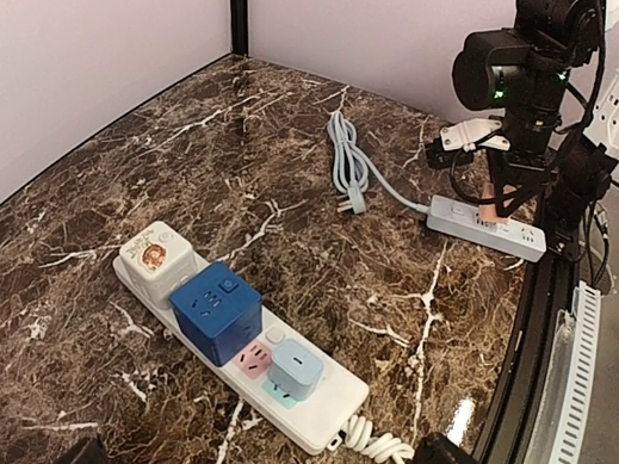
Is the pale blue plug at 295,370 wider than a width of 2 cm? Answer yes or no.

yes

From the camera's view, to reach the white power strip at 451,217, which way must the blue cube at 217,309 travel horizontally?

right

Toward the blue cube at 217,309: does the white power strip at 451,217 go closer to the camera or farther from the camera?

closer

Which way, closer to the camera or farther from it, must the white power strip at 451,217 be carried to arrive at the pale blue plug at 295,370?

closer

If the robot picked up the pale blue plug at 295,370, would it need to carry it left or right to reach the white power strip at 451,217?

right

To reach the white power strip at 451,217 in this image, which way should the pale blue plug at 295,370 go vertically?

up

